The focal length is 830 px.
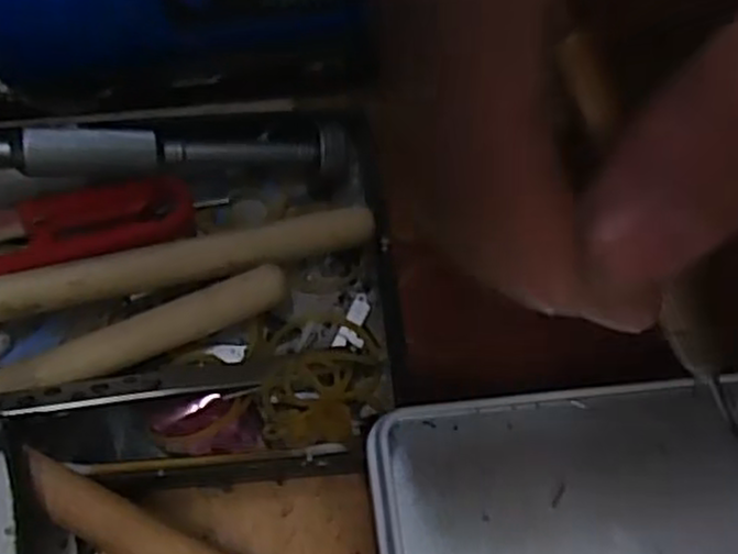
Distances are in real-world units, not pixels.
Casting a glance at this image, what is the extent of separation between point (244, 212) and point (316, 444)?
0.235 feet

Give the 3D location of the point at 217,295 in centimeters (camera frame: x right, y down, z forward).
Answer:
(-3.7, 0.5, 20.3)

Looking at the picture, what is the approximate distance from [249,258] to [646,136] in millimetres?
111

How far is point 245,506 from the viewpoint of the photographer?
0.193 metres

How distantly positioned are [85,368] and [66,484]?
0.112ft

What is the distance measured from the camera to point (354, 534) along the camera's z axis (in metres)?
0.192

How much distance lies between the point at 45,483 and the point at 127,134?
0.291 feet

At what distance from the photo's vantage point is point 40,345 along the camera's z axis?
20.5 cm

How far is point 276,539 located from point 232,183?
0.097 meters

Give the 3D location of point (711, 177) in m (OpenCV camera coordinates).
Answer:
(0.047, -0.013, 0.122)

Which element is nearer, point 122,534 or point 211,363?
point 122,534

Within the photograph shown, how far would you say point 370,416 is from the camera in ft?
0.662

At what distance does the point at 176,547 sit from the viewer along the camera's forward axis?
167 mm

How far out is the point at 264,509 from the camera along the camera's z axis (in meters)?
0.193

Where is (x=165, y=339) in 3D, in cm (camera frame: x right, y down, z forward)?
(-5.0, 1.6, 19.9)

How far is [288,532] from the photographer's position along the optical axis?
19.0cm

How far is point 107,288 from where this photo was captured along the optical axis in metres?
0.198

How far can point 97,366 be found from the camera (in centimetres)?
19.3

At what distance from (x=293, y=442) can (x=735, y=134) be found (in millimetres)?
116
